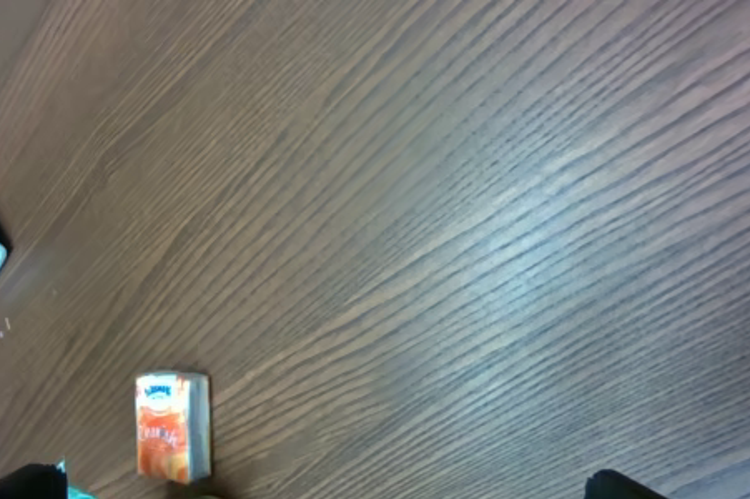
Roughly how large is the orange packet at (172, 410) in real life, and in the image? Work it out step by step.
Actual span: about 7.6 cm
Opposite edges: (171, 372), (174, 479)
Span in pixels = sqrt((174 - 171)^2 + (479 - 372)^2) = 107 px
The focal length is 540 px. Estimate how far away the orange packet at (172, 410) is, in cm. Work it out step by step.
Depth = focal length * actual span / span in pixels = 540 * 7.6 / 107 = 38.4 cm
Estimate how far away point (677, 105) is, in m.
0.253
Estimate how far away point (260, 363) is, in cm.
37.6
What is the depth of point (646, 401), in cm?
26.3
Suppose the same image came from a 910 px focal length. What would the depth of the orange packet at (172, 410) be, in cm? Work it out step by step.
Depth = focal length * actual span / span in pixels = 910 * 7.6 / 107 = 64.6 cm
